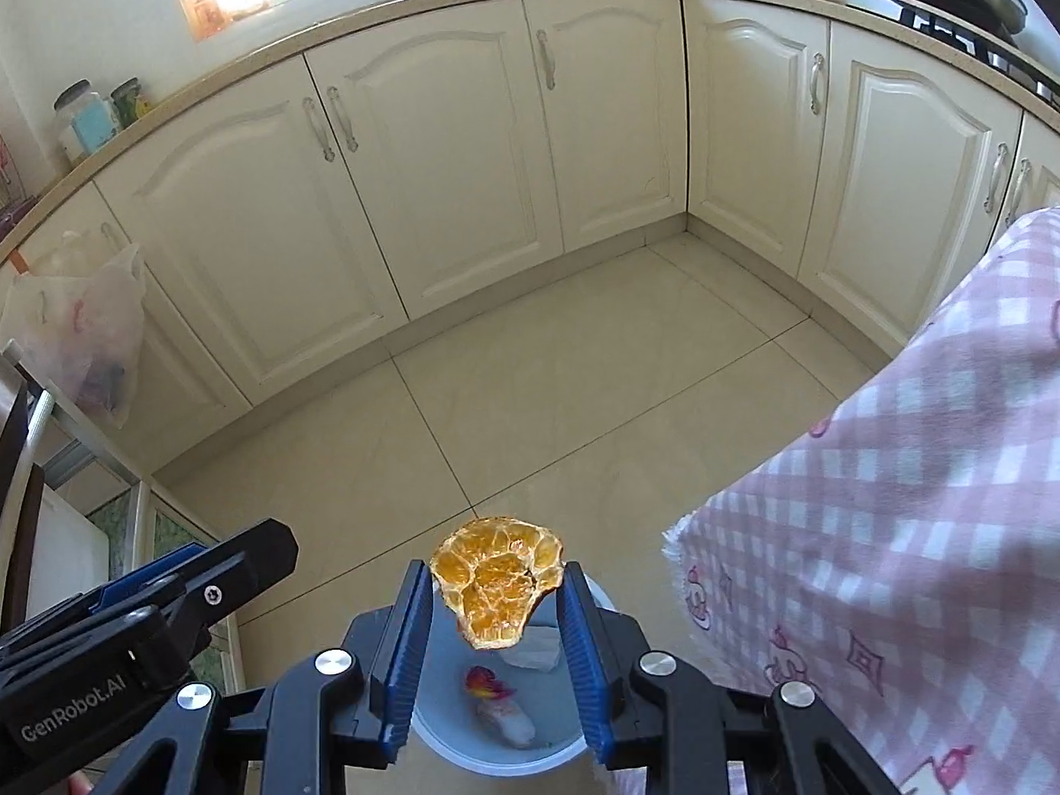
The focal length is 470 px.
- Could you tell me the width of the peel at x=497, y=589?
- I'd say 3.4 cm.
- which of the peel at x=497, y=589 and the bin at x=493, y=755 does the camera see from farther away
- It would be the bin.
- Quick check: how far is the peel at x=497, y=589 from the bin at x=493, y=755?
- roughly 44.4 cm
